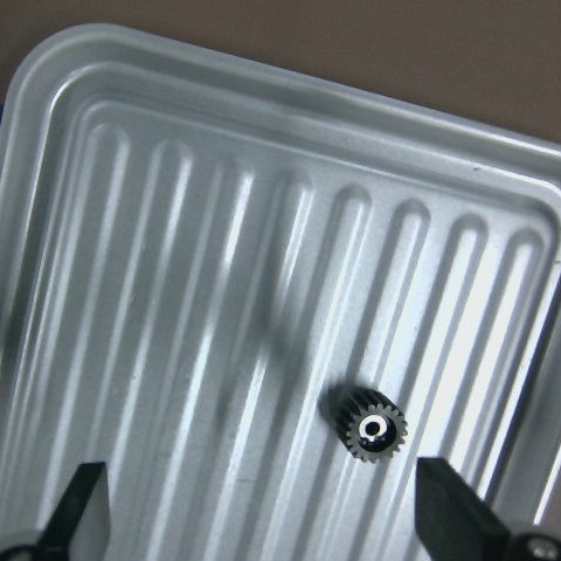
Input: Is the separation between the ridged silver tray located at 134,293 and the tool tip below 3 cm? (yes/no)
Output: No
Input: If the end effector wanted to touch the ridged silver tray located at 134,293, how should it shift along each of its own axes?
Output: 3.9 cm left, 5.1 cm up and 2.3 cm forward
